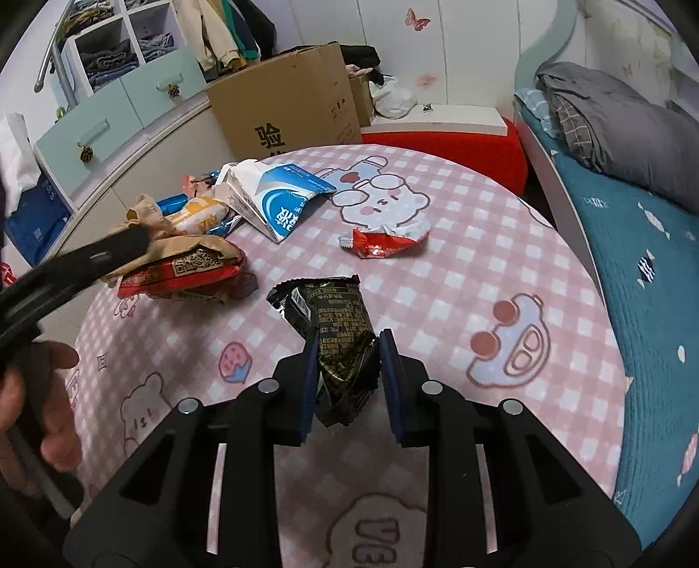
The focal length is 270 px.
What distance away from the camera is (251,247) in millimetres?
232

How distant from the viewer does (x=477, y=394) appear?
119 millimetres

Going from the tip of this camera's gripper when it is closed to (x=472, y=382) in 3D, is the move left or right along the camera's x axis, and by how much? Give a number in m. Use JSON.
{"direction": "right", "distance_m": 0.063}

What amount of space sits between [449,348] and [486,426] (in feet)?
0.253

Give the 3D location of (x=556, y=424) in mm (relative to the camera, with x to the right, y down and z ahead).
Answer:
(108, 82, 93)

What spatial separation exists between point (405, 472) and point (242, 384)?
11.0cm

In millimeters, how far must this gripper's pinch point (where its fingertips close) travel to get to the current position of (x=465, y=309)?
72

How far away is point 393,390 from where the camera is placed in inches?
3.14

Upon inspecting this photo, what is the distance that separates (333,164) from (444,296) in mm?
205

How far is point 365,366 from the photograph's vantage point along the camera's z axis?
0.111 meters

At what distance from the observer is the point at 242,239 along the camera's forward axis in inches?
9.58

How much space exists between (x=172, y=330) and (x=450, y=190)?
0.896 ft

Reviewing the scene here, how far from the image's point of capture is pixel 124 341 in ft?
0.633

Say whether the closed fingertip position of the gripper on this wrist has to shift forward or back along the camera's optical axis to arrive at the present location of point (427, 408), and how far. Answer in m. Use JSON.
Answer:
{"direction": "back", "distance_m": 0.058}

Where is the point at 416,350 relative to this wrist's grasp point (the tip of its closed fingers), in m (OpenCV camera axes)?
(0.036, 0.009, 0.014)

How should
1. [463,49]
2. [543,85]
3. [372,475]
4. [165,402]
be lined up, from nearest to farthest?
[372,475] → [165,402] → [543,85] → [463,49]

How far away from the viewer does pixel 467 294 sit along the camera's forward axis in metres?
0.158

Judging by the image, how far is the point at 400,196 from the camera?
232 mm

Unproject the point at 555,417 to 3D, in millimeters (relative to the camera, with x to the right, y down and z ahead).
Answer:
(108, 79, 96)

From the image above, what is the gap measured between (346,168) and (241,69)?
1070 millimetres

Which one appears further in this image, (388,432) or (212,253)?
(212,253)

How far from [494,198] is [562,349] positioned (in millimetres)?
141

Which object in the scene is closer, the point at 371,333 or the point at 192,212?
the point at 371,333

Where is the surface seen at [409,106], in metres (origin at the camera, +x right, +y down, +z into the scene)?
(0.288, -0.802, 1.142)

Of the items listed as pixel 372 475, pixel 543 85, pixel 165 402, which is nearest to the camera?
pixel 372 475

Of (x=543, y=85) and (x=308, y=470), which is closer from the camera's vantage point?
(x=308, y=470)

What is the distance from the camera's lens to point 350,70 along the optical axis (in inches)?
36.58
